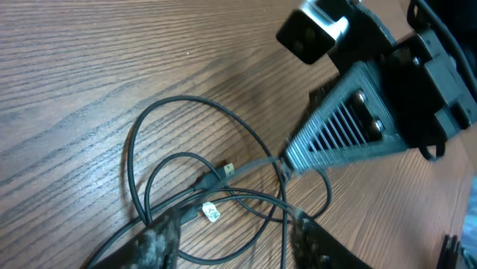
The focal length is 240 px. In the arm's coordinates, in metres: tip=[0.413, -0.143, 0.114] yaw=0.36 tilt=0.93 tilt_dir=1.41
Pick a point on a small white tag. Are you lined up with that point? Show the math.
Small white tag: pixel (209, 209)
Spot straight below the gripper: (151, 216)
Gap right in the image ≈ 0.052 m
Gap up in the image ≈ 0.006 m
Image right, in the arm's axes = (cos(yaw), sin(yaw)) = (cos(0.36), sin(0.36)) = (0.936, 0.352)
Image up, in the arm's axes = (-sin(yaw), cos(yaw)) = (-0.352, 0.936)
Move = gap right * image right + gap up * image up = 0.052 * (0.936, 0.352) + 0.006 * (-0.352, 0.936) = (0.047, 0.024) m
Target = tip + move = (0.413, -0.143) + (0.047, 0.024) = (0.460, -0.119) m
Distance to move = sqrt(0.047^2 + 0.024^2) = 0.053 m
Lined up (within 0.02 m)? 0.053 >= 0.02, so no
